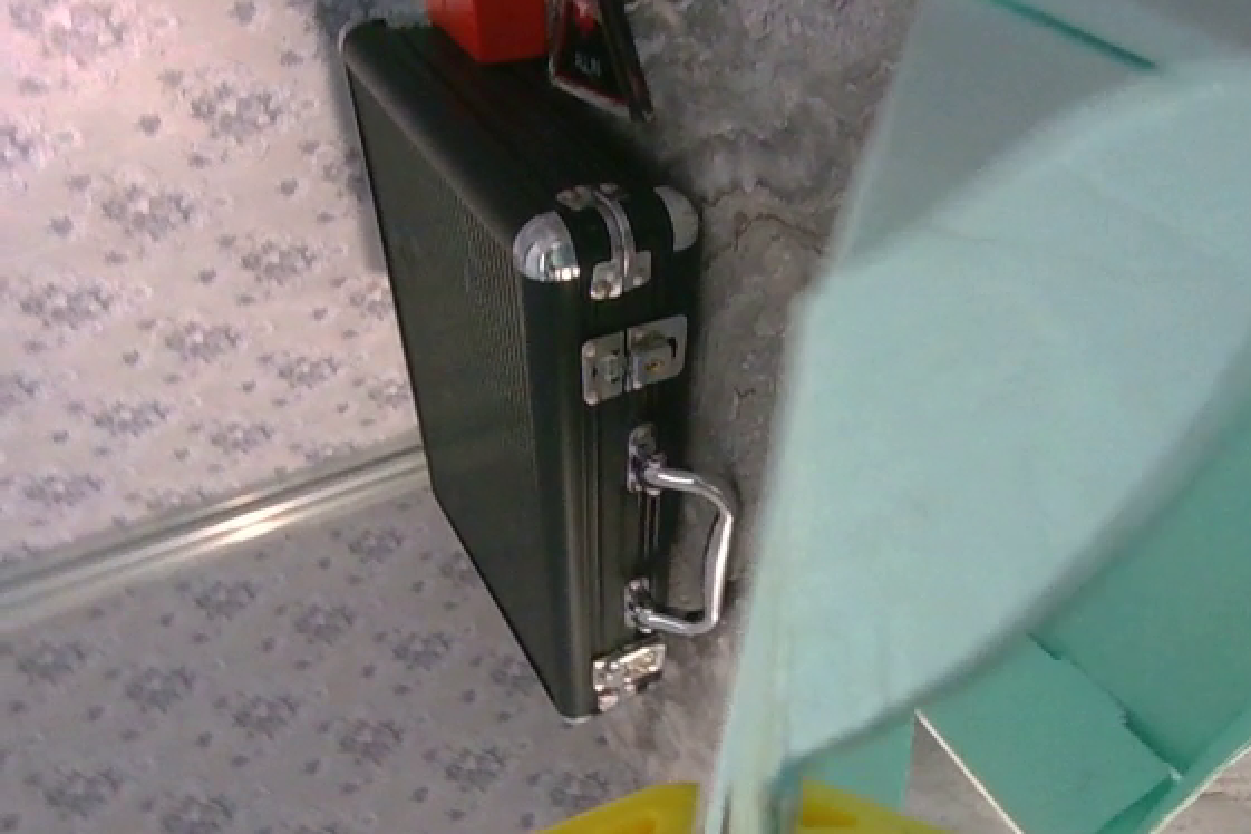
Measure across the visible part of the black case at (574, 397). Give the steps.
Physical size ≈ 29.7 cm
Opposite edges: (505, 64), (634, 687)
Apparent size = √((634 - 505)² + (687 - 64)²) = 636 px
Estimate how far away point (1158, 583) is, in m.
0.161
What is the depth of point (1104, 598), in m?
0.172
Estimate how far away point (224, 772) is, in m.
0.672
